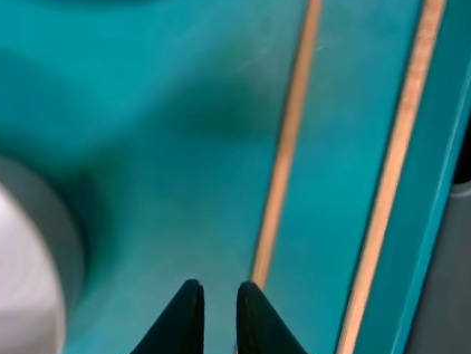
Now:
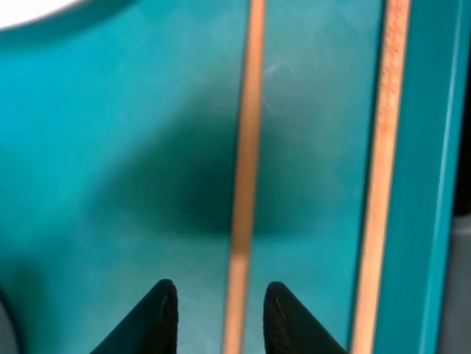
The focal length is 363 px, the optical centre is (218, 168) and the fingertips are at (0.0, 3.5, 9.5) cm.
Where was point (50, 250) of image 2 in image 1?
[109, 152]
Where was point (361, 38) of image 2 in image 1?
[397, 29]
